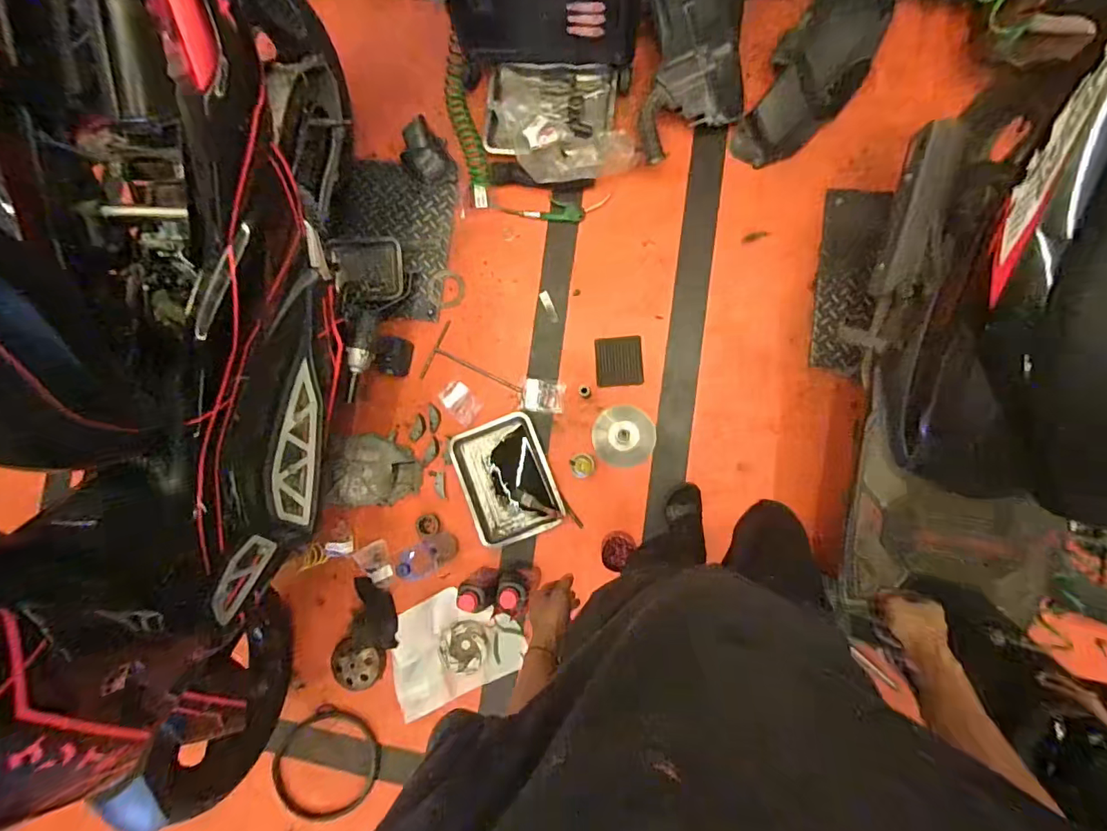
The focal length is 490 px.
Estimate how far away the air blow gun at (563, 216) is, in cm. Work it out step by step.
Endpoints: (524, 216), (611, 197)
Physical size ≈ 26.8 cm
Size in pixels = √((611 − 524)² + (216 − 197)²) = 89 px
Distance = focal length × physical size ÷ size in pixels = 490 × 26.8 ÷ 89 = 147.6 cm
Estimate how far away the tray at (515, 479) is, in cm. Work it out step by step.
Endpoints: (485, 423), (531, 537)
Physical size ≈ 36.3 cm
Size in pixels = √((531 − 485)² + (537 − 423)²) = 123 px
Distance = focal length × physical size ÷ size in pixels = 490 × 36.3 ÷ 123 = 144.6 cm
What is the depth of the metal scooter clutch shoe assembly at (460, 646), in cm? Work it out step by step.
Endpoints: (463, 620), (463, 674)
Physical size ≈ 15.8 cm
Size in pixels = 674 − 620 = 54 px
Distance = focal length × physical size ÷ size in pixels = 490 × 15.8 ÷ 54 = 143.4 cm
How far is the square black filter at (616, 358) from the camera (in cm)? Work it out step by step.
Endpoints: (619, 336), (619, 386)
Physical size ≈ 14.5 cm
Size in pixels = 386 − 336 = 50 px
Distance = focal length × physical size ÷ size in pixels = 490 × 14.5 ÷ 50 = 142.1 cm
